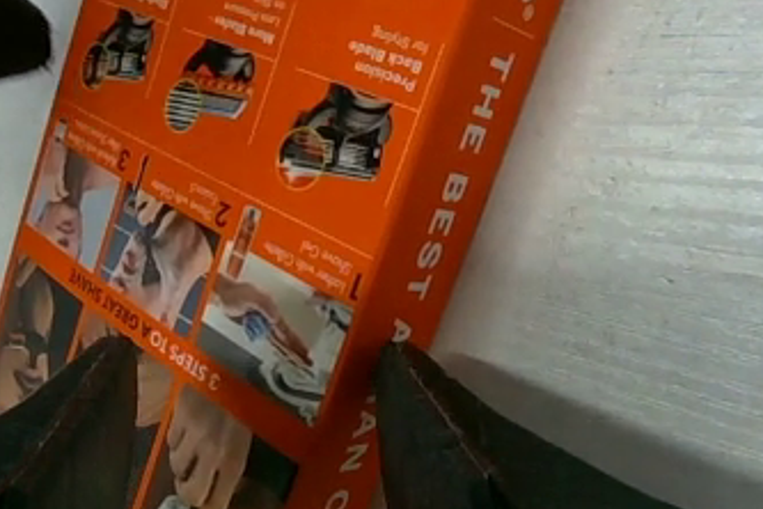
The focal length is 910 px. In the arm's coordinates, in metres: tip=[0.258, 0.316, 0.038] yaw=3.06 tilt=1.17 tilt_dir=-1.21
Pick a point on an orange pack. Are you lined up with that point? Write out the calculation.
Orange pack: at (308, 145)
Where the gripper would land if lowered vertically: (258, 346)
Gap right in the picture ≈ 0.011 m
Gap up in the picture ≈ 0.033 m
Picture right, in the arm's axes = (cos(yaw), sin(yaw)) = (cos(3.06), sin(3.06)) = (-0.997, 0.082)
Picture up, in the arm's axes = (-sin(yaw), cos(yaw)) = (-0.082, -0.997)
Move = gap right × picture right + gap up × picture up = 0.011 × (-0.997, 0.082) + 0.033 × (-0.082, -0.997) = (-0.014, -0.032) m
Goal = tip + move = (0.258, 0.316) + (-0.014, -0.032) = (0.244, 0.284) m
Distance to move = √((-0.014)² + (-0.032)²) = 0.035 m
Lined up (within 0.02 m)? 0.035 ≥ 0.02, so no
